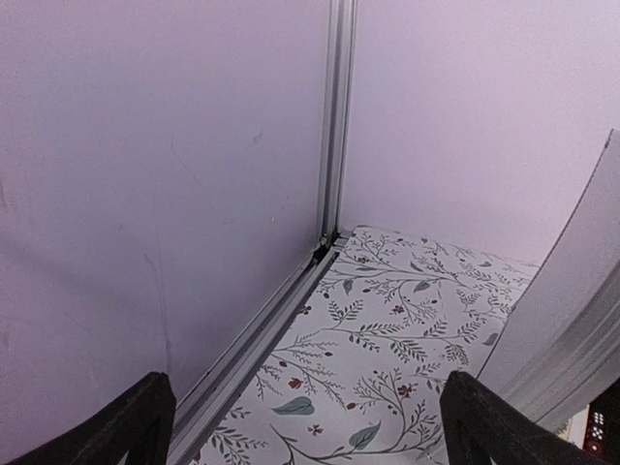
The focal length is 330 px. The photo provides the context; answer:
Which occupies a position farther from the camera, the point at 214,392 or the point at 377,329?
the point at 377,329

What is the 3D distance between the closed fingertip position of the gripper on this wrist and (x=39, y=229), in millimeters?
156

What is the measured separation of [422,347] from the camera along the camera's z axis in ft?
1.011

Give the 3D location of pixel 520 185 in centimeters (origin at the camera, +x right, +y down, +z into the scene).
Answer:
(31.8, -6.4, 42.1)

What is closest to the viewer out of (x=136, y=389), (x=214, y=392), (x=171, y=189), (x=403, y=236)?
(x=136, y=389)

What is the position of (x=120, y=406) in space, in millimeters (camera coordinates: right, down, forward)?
(-48, 46, 68)

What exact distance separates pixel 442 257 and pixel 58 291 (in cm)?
47.0

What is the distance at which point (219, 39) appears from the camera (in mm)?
229

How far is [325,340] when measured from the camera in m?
0.316

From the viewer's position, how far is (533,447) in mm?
49

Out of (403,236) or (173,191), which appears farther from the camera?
(403,236)

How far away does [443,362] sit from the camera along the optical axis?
0.949 ft

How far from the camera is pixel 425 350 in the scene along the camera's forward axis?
0.304 metres

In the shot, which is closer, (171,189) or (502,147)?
(171,189)

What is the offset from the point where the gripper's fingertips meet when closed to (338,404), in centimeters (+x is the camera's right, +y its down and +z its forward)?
(2.6, 9.6, 15.6)

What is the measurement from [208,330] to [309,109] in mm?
300

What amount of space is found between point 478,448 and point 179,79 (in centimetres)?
25.6

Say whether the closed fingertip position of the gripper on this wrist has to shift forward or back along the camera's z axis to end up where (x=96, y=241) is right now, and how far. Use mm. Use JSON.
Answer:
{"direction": "forward", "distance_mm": 79}

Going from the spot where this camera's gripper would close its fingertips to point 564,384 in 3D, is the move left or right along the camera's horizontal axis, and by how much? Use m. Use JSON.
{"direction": "right", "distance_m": 0.096}

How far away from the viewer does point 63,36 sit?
117 mm

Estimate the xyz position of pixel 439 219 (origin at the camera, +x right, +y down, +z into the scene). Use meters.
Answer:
(0.209, -0.014, 0.495)

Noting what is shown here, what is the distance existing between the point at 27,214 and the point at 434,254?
486 mm

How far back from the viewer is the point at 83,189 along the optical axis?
15.8 centimetres

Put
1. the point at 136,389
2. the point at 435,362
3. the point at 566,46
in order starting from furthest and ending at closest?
the point at 566,46 → the point at 435,362 → the point at 136,389

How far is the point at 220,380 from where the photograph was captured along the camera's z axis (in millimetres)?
278

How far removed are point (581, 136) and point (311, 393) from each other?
0.489 m

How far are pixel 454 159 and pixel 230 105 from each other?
1.107 feet
